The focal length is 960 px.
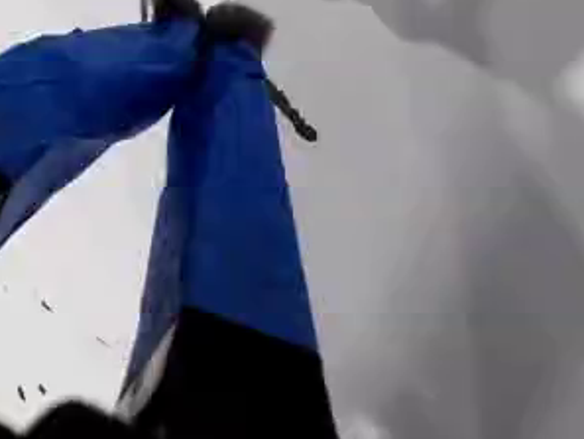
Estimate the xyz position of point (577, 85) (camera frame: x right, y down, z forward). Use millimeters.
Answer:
(40, -19, 142)

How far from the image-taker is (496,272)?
157 millimetres

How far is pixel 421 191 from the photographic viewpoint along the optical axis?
0.524 feet

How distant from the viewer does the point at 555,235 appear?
0.495 ft

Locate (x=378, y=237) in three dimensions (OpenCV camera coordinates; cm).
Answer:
(1.4, 0.3, 16.6)

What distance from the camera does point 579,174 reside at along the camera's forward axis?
5.75 inches

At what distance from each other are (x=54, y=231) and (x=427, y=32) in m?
0.099

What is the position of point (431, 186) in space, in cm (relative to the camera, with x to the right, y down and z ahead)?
(2.2, -0.6, 15.9)

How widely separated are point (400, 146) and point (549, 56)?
0.092 ft

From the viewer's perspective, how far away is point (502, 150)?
0.495ft

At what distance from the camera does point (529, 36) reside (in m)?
0.144

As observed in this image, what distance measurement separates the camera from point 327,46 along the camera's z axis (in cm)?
16.1

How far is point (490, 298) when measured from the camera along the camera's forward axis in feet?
0.521

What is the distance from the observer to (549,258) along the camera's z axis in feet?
0.500
